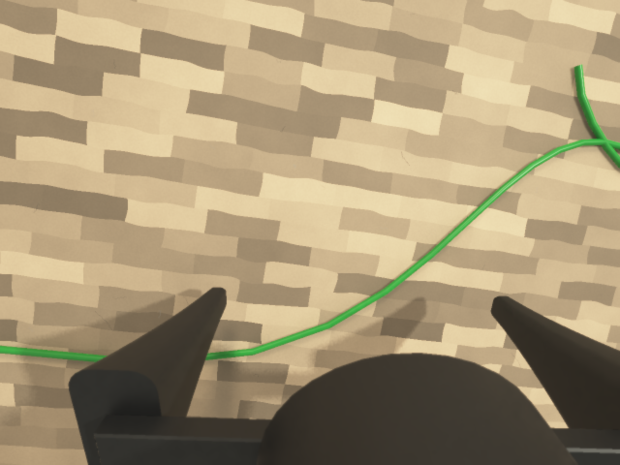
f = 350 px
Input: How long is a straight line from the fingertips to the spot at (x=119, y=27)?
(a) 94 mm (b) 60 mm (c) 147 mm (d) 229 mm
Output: (c) 147 mm
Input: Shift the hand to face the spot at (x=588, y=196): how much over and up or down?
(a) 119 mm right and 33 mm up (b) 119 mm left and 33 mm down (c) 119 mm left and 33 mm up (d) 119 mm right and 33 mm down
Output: (a) 119 mm right and 33 mm up
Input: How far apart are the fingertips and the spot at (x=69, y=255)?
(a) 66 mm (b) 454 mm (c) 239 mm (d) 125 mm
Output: (d) 125 mm
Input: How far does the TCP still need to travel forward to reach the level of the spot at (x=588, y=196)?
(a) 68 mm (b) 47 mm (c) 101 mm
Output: (b) 47 mm
